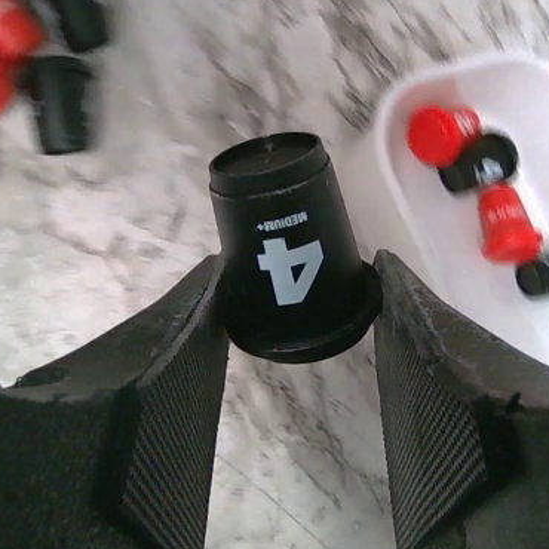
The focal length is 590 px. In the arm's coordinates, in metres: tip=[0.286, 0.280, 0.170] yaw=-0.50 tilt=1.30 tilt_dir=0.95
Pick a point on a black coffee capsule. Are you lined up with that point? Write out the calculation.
Black coffee capsule: at (300, 297)
Spot straight below the gripper: (289, 271)
Error right in the image ≈ -0.010 m
Error up in the image ≈ -0.015 m
Image right, in the arm's axes = (cos(yaw), sin(yaw)) = (cos(-0.50), sin(-0.50)) = (0.878, -0.479)
Image up, in the arm's axes = (-sin(yaw), cos(yaw)) = (0.479, 0.878)
Move = error right · image right + error up · image up = -0.010 · (0.878, -0.479) + (-0.015) · (0.479, 0.878) = (-0.016, -0.008) m
Goal = tip + move = (0.286, 0.280) + (-0.016, -0.008) = (0.270, 0.272) m
Length of the move = √((-0.016)² + (-0.008)²) = 0.018 m
Lined up (within 0.02 m)? 0.018 < 0.02, so yes
